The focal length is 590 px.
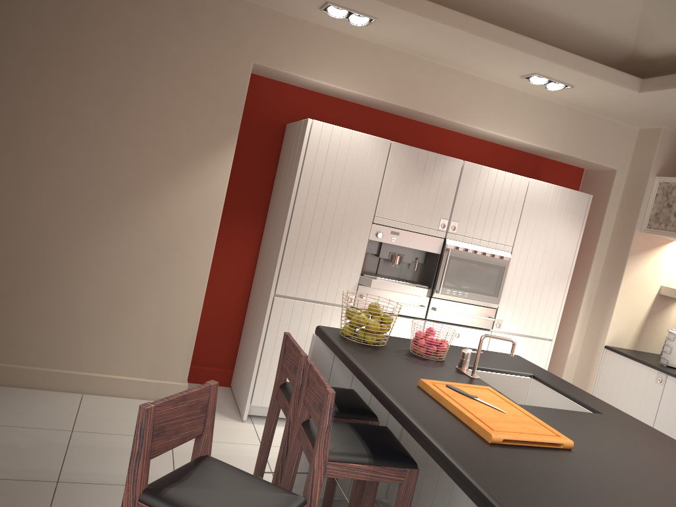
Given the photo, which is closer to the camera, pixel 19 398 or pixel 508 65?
pixel 19 398

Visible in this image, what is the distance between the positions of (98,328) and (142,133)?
1430mm

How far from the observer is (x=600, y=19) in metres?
3.98

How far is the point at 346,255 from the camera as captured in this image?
172 inches

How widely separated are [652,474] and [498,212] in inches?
110

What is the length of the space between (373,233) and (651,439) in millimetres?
2354

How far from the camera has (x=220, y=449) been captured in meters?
3.82

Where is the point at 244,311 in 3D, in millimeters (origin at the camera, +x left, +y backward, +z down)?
(790, -4953, 523)

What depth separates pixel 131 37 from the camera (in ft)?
13.1

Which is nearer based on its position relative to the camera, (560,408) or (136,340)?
(560,408)

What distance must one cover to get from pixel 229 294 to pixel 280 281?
0.82 metres

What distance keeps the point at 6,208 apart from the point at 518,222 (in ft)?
12.4

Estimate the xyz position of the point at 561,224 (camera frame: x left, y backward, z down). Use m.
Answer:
(-1.87, -4.91, -0.21)

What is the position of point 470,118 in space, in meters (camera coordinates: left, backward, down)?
(-1.09, -4.84, -1.09)

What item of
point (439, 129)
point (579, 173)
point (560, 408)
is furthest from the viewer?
point (579, 173)

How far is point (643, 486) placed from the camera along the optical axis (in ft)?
6.56

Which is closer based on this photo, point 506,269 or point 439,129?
point 506,269

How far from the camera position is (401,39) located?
14.1ft

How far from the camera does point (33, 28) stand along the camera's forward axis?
3.81 meters

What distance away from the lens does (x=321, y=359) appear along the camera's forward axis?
336cm

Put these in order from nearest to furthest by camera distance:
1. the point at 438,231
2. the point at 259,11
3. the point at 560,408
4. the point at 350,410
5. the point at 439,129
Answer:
the point at 350,410, the point at 560,408, the point at 259,11, the point at 438,231, the point at 439,129

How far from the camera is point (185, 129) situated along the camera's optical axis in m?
4.18

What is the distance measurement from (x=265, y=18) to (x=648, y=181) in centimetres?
355
